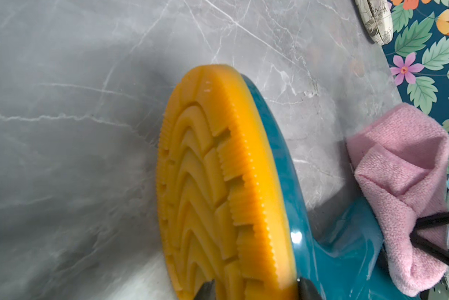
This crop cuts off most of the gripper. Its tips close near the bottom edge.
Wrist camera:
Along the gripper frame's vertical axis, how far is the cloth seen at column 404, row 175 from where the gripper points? down by 43 mm
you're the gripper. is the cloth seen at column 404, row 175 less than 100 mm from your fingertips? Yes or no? no
